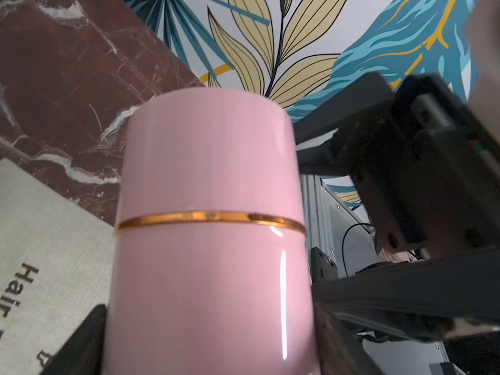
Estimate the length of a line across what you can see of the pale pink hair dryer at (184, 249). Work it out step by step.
Actual span ≈ 5.3 cm
Edges: (116, 249), (305, 249)
Apparent span = 305 − 116 = 189 px
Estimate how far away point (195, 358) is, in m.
0.064
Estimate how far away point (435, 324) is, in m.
0.121
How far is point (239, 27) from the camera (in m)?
0.539
